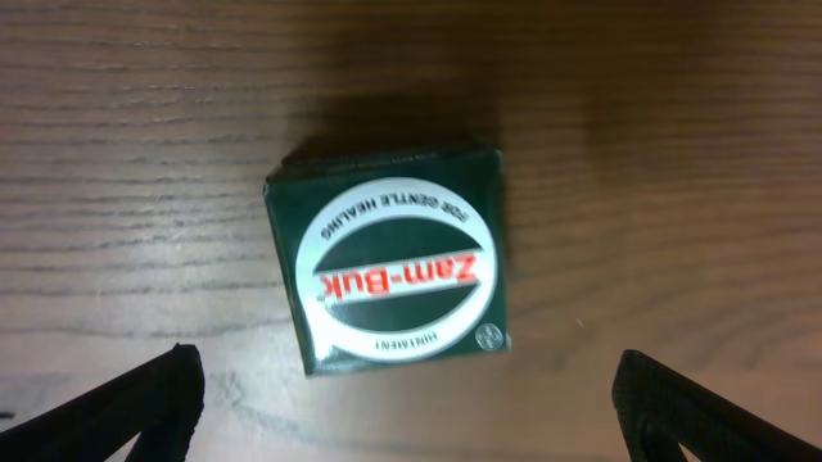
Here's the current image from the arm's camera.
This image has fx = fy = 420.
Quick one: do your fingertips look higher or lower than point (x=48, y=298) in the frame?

In the frame, the fingertips appear lower than point (x=48, y=298).

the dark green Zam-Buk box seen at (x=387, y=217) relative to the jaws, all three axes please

You'd move 0.5 cm to the left, 2.8 cm up and 2.9 cm forward.

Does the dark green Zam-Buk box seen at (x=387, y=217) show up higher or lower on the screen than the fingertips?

In the image, the dark green Zam-Buk box seen at (x=387, y=217) appears higher than the fingertips.

